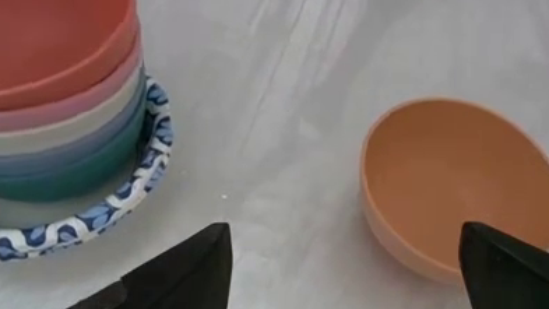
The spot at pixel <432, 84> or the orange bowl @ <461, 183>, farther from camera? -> spot at pixel <432, 84>
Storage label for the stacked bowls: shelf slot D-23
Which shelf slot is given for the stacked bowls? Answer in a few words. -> D-23
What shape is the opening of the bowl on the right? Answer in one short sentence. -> The opening is round.
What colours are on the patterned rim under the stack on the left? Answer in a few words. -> Blue and white
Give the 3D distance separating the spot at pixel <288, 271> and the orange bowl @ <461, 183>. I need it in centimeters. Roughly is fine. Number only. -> 17
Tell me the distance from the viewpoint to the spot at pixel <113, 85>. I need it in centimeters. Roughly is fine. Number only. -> 28
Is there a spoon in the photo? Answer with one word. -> No
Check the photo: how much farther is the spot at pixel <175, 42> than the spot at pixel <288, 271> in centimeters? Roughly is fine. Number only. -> 14
